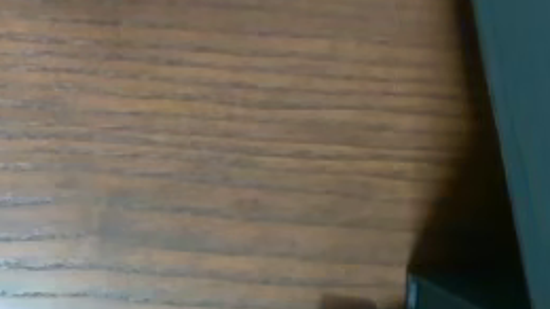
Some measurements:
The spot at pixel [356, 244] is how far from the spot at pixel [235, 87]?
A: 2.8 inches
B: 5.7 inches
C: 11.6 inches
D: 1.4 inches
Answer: A
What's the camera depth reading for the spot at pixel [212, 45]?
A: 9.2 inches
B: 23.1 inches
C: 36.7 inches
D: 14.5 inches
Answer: A
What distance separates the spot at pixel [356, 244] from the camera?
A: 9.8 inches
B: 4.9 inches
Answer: A
